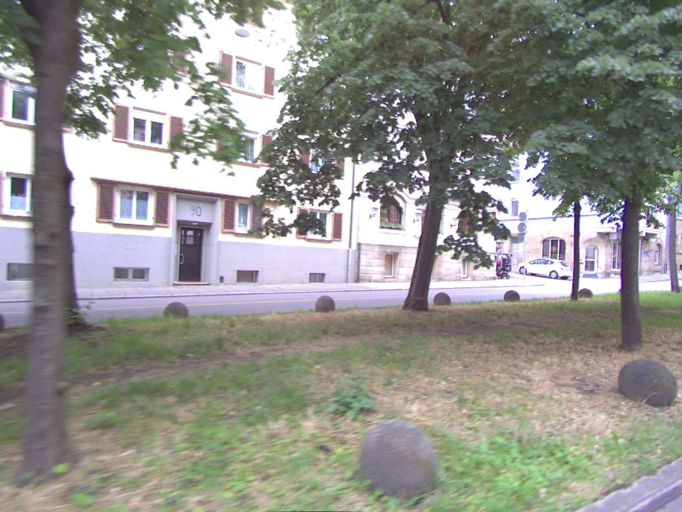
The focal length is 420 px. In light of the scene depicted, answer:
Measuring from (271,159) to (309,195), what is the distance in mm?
1173

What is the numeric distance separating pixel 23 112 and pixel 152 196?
593 inches

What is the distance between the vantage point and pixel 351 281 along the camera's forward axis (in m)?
20.7

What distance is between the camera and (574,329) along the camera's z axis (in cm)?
752

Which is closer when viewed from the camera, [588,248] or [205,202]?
[205,202]

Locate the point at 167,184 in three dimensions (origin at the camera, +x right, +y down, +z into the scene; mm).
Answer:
(-6967, -2731, 16519)

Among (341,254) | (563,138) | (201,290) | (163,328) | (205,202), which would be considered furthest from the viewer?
(341,254)

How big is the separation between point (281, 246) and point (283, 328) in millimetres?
13363

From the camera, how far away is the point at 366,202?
2229 cm

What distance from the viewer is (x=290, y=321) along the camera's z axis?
23.1ft

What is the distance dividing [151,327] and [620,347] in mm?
7058

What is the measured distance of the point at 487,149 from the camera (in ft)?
18.7

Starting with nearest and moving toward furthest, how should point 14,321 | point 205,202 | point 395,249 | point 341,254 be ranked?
point 14,321, point 205,202, point 341,254, point 395,249

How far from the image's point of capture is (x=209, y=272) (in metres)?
17.8

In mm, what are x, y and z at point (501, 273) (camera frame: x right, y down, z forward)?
(10808, 1118, 29076)

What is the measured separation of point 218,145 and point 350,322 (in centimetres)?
439

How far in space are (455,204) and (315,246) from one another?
15148 millimetres

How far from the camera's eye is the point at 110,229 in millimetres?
15560

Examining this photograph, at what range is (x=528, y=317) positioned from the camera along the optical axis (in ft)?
30.2

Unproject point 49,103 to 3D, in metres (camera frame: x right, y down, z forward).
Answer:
(-1.84, -0.92, 2.55)

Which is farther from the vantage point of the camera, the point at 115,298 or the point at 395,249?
the point at 395,249

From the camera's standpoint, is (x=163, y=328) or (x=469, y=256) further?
(x=163, y=328)

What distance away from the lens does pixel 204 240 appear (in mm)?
18073
